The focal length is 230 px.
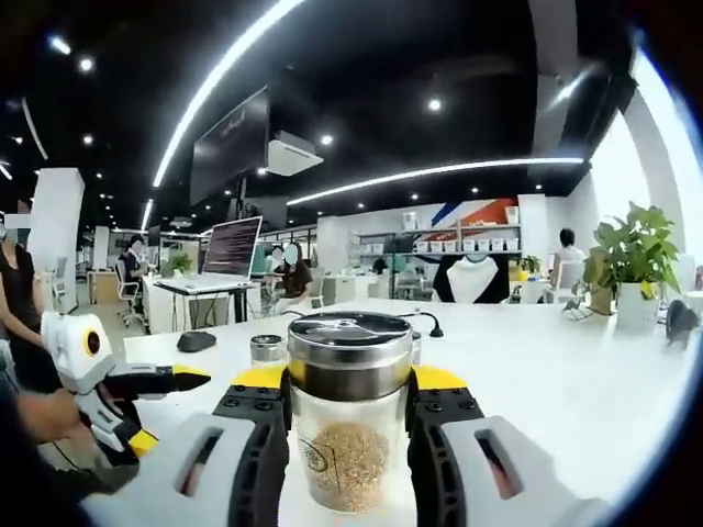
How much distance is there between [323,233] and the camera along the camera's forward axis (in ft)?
19.91

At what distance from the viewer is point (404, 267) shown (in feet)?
12.78

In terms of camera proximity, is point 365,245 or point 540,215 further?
point 365,245

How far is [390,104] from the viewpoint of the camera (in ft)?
7.97

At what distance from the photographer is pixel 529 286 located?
2041mm

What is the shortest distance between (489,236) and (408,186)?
7.229 feet

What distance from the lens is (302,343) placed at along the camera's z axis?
8.1 cm

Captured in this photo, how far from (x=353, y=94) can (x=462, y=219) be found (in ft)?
12.12

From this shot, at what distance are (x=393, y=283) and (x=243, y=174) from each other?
3.60 m

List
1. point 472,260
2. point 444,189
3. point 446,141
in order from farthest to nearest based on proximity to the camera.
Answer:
point 444,189 → point 446,141 → point 472,260

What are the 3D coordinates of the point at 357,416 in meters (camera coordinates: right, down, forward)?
(0.003, 0.060, 0.076)

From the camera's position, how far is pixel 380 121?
2809mm

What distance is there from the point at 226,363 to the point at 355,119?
129.30 inches

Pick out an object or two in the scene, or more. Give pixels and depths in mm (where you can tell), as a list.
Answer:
- seasoning bottle [349,412]: 75 mm
- potted plant [631,258]

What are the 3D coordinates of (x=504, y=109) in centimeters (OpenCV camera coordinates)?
(205.1, -202.8, 202.3)

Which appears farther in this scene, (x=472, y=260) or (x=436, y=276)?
(x=436, y=276)

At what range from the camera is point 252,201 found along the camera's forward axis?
197.5cm

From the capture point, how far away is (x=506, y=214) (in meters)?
3.92
